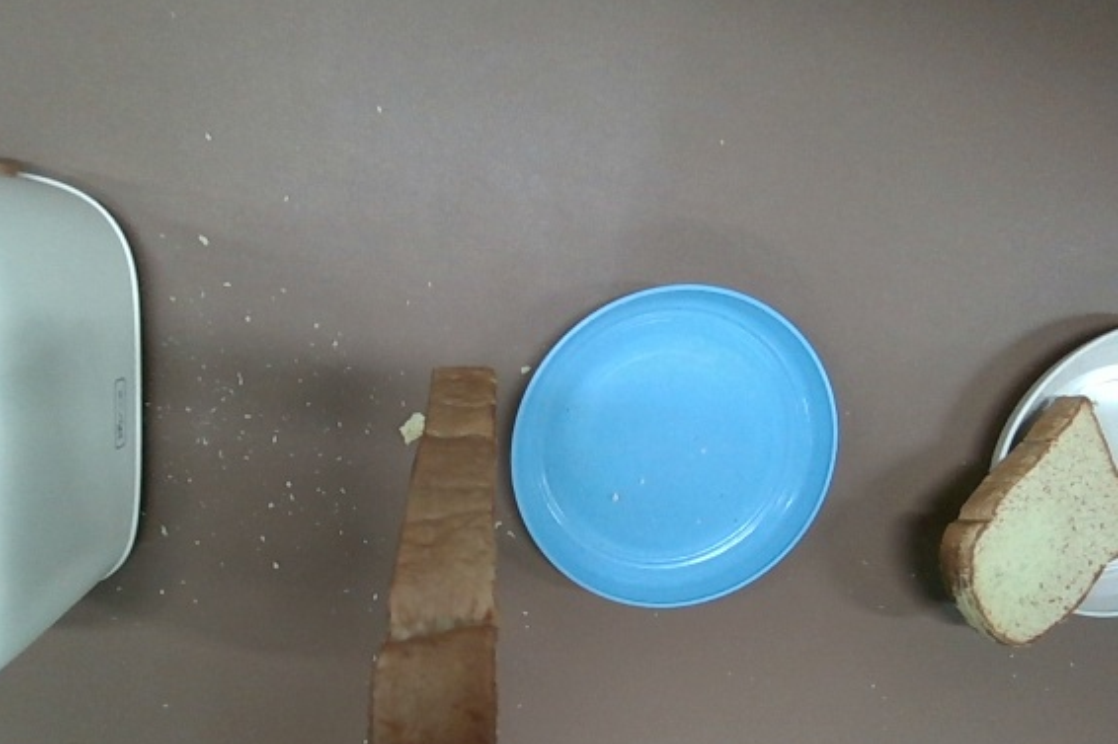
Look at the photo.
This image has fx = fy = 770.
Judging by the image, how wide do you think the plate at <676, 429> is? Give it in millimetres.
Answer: I'd estimate 197 mm.
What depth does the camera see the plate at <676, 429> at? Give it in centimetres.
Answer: It's about 46.7 cm away.
